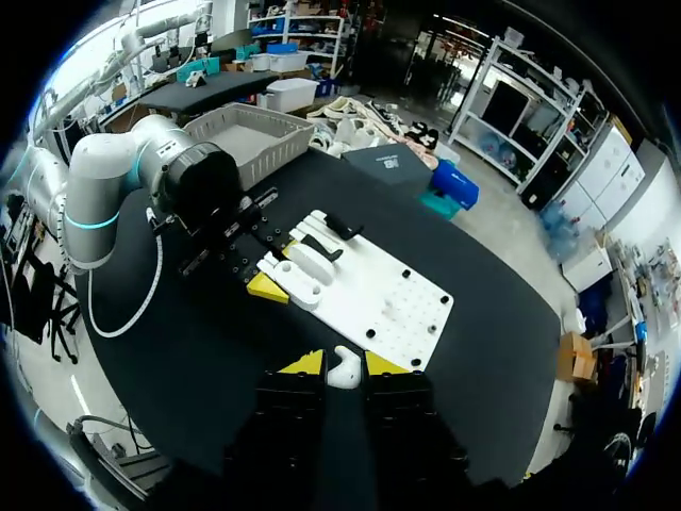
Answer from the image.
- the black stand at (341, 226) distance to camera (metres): 0.369
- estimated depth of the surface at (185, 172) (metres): 0.134
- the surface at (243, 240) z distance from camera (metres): 0.357
